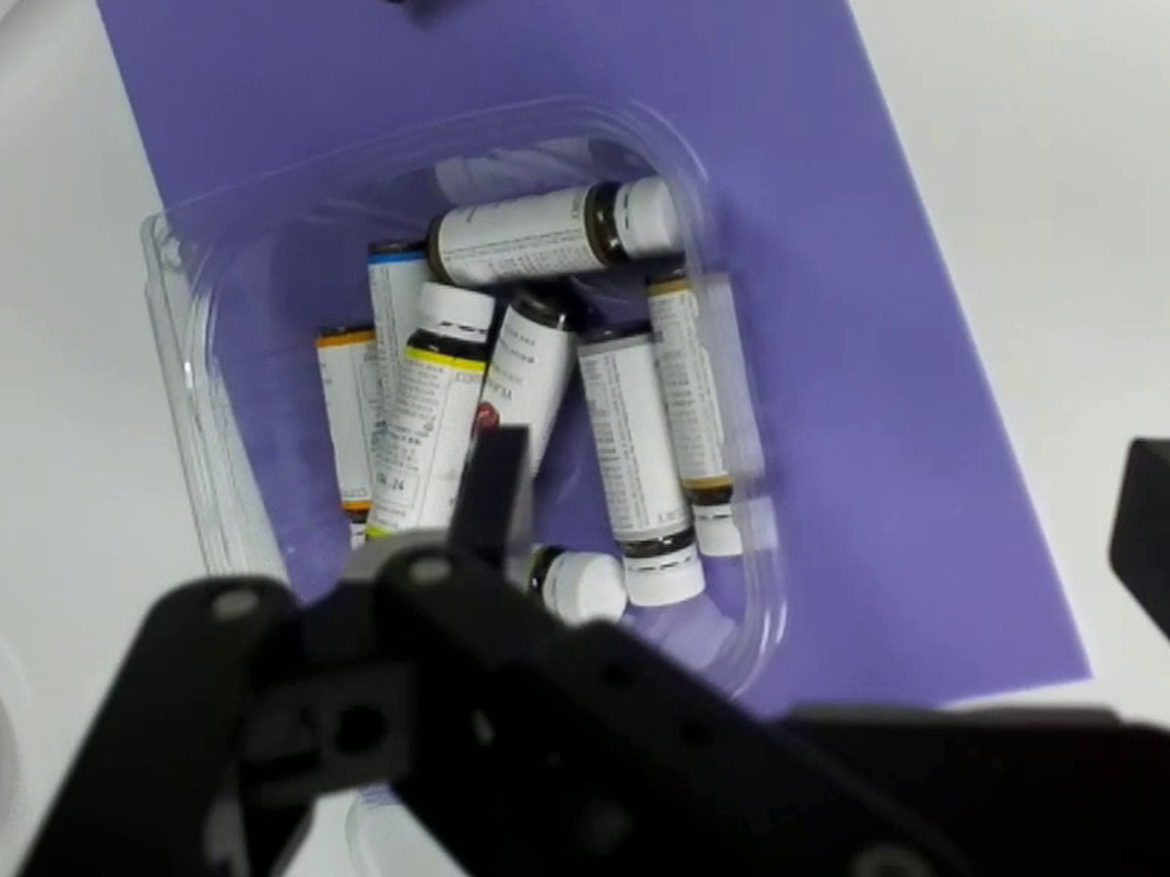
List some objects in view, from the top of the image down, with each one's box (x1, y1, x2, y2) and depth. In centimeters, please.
clear plastic container: [143, 98, 785, 694]; 39.5 cm
small white-capped bottle: [427, 177, 682, 288]; 29.9 cm
small white-capped bottle: [646, 267, 743, 556]; 29.1 cm
small white-capped bottle: [367, 283, 494, 537]; 31.4 cm
small white-capped bottle: [476, 286, 582, 477]; 31.5 cm
small white-capped bottle: [579, 322, 706, 607]; 30.0 cm
small white-capped bottle: [315, 322, 379, 546]; 34.7 cm

